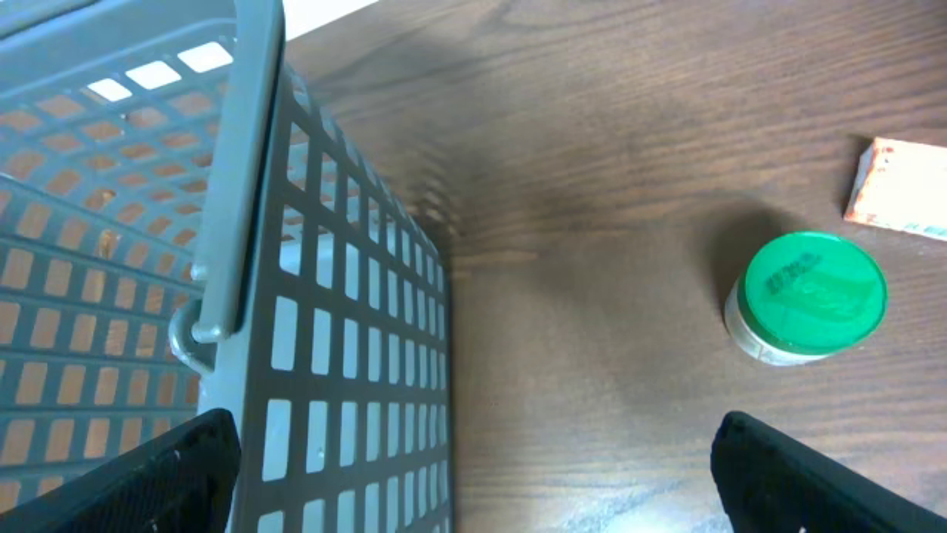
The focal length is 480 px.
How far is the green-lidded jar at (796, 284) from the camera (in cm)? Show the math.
Physical size ≈ 6.5 cm
Opposite edges: (775, 241), (832, 354)
Size in the image = sqrt((832 - 775)^2 + (354 - 241)^2) = 127 px
Depth = focal length * physical size / size in the image = 480 * 6.5 / 127 = 24.6 cm
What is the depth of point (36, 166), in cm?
30.4
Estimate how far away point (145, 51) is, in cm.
22.6
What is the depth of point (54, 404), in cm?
31.8
